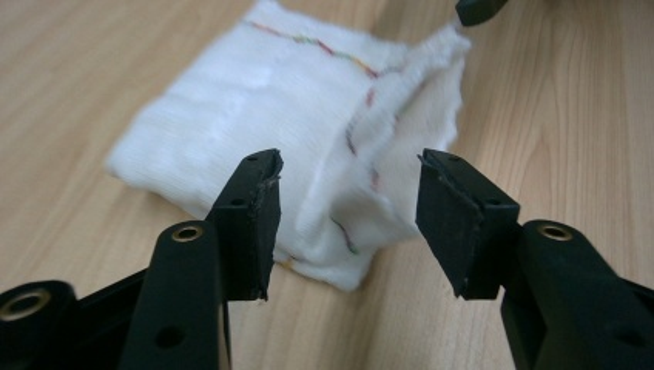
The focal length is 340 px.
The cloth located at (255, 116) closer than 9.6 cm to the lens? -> No.
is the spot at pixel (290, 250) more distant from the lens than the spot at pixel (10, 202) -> No.
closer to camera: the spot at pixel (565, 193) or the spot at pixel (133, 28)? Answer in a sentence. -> That would be the spot at pixel (565, 193).
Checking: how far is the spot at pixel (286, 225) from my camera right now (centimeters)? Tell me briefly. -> Maybe 13.5 cm.
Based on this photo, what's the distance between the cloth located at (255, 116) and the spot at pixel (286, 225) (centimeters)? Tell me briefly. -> Around 5.3 cm.
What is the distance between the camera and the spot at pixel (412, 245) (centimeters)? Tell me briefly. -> 14.6 cm, roughly.
